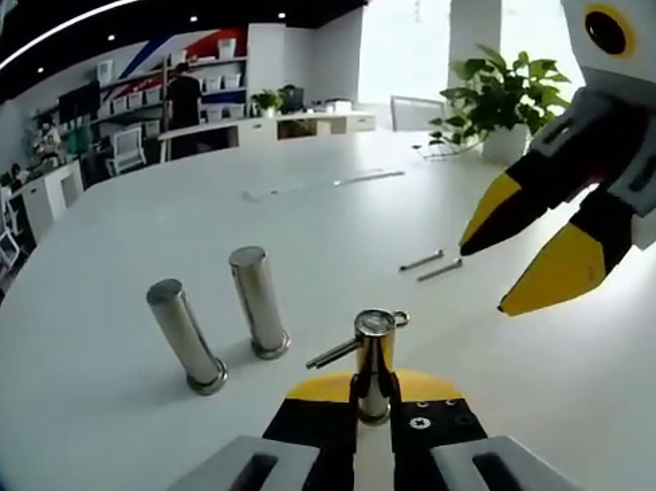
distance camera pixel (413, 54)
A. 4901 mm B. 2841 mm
B
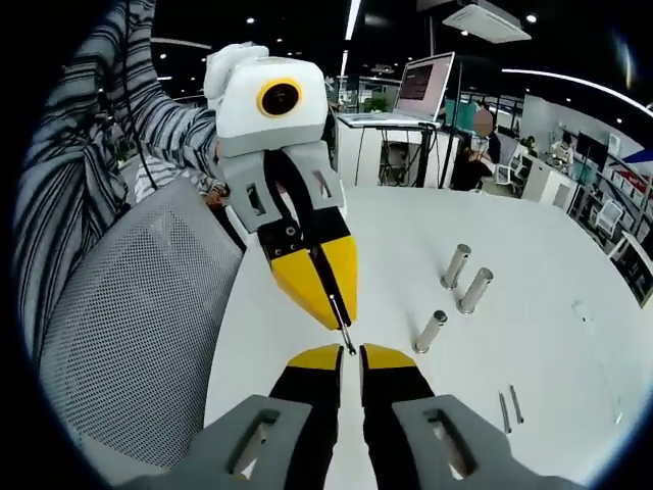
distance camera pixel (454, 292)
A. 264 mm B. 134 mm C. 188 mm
A
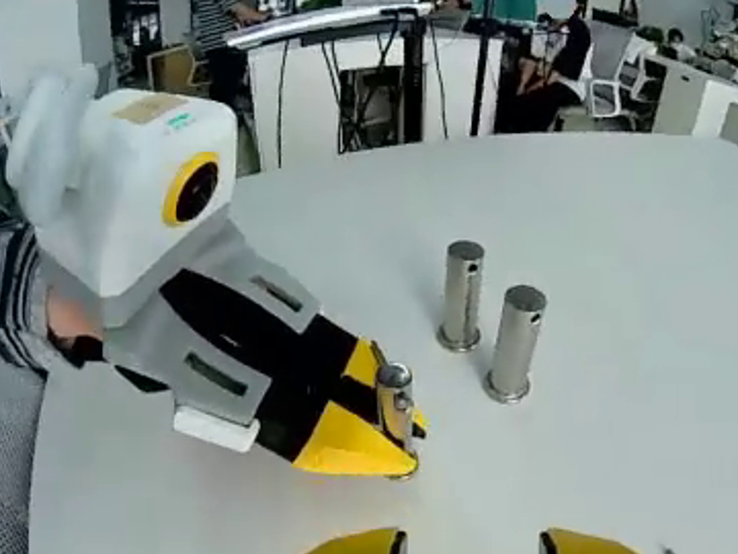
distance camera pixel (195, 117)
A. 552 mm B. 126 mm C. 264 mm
B
